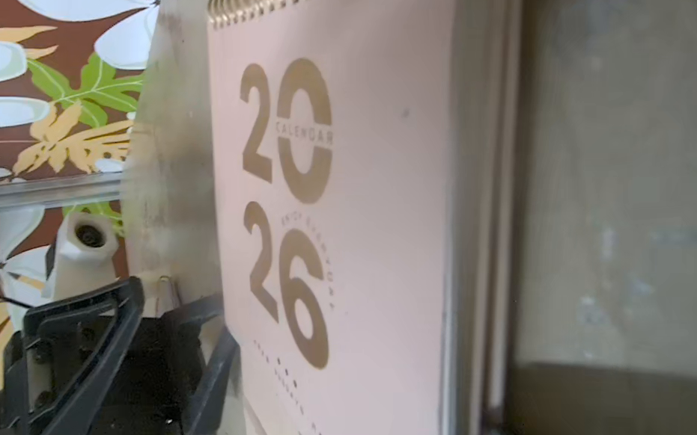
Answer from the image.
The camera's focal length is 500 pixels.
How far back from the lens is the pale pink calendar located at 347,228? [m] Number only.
0.128
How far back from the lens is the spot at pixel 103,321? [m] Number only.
0.227
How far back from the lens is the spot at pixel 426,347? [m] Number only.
0.110
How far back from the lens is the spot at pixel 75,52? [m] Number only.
0.439
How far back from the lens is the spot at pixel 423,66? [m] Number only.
0.097
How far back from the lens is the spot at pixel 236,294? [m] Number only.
0.216
